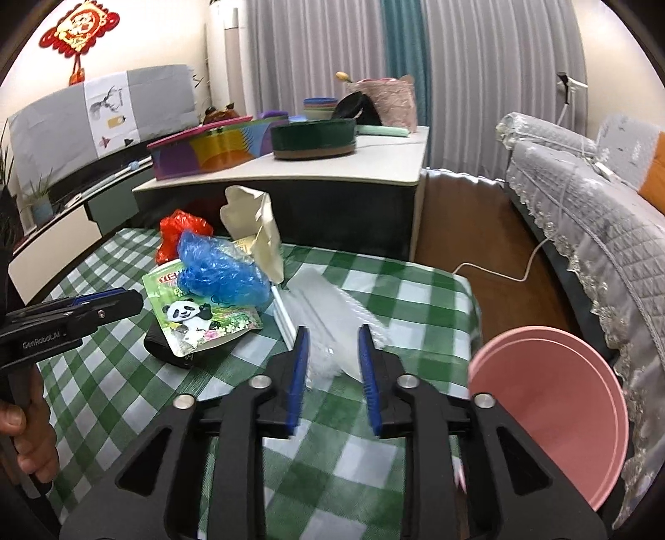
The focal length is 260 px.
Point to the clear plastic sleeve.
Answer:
[328,315]

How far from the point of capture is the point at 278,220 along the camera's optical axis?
1.094 ft

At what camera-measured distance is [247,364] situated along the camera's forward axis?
0.196 metres

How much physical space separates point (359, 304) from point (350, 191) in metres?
0.128

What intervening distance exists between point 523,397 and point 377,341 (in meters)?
0.280

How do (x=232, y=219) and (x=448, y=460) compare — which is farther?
(x=232, y=219)

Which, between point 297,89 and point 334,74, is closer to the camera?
point 334,74

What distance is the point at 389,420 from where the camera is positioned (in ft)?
0.200

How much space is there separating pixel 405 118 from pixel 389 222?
0.604 m

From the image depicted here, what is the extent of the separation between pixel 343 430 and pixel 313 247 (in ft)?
0.766

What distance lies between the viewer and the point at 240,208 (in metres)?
0.299

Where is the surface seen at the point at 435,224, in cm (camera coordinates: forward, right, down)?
(105.1, 45.7, -21.4)

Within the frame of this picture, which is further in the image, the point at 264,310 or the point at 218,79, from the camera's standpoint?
the point at 218,79

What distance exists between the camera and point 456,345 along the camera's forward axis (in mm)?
194

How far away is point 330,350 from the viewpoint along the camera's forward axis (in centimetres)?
18.5

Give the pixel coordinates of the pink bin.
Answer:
(553, 398)

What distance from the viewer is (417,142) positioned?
52.4cm

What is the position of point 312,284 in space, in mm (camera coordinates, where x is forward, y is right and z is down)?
(254, -20, 12)

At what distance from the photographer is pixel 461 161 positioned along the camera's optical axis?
1.700m
